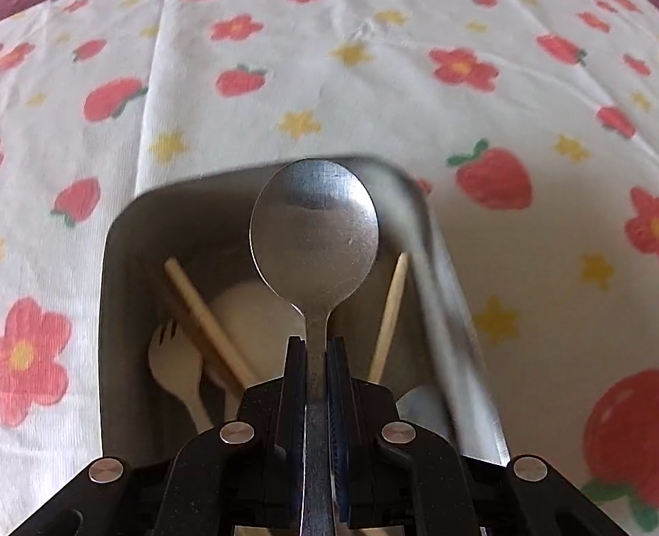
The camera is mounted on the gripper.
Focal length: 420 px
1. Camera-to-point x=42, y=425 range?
Somewhere near 159 mm.
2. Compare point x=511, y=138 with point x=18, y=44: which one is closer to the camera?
Point x=511, y=138 is nearer the lens.
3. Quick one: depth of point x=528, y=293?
Maybe 195 mm.
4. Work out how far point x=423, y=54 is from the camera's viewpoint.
Approximately 287 mm.
